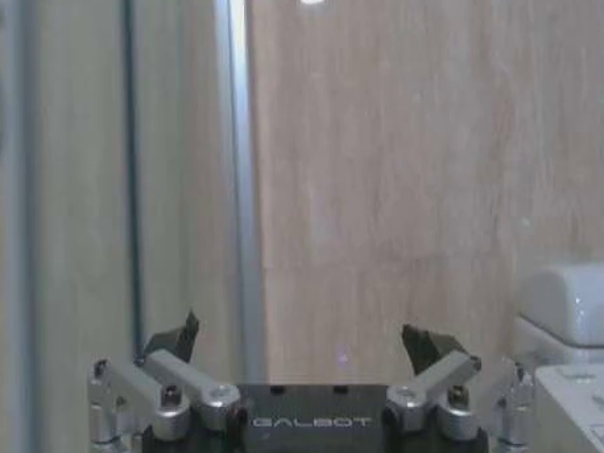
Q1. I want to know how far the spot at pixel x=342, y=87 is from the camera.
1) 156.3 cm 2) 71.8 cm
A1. 2)

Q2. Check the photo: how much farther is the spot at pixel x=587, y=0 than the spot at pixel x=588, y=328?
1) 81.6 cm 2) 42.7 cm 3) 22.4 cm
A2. 3)

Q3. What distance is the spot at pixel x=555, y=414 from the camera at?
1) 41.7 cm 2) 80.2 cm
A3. 1)

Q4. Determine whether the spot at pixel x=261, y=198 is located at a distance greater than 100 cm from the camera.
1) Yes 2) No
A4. 2)

